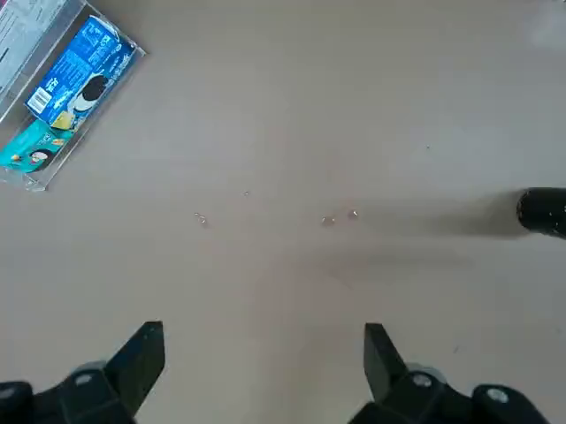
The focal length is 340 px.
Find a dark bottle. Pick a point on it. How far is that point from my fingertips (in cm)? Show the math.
Where the fingertips would meet: at (266, 328), depth ~ 15.6 cm
Dark bottle: at (541, 208), depth ~ 58.2 cm
Forward = object depth - fingertip depth = 58.2 - 15.6 = 42.6 cm
Right of the fingertips ~ 44.9 cm
Down from the fingertips ~ -6.6 cm
Distance = sqrt(forward**2 + right**2 + down**2) = sqrt(42.6**2 + 44.9**2 + (-6.6)**2) = 62.2 cm
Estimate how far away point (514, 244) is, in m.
0.650
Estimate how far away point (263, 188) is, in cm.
62.5
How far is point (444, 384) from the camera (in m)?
0.098
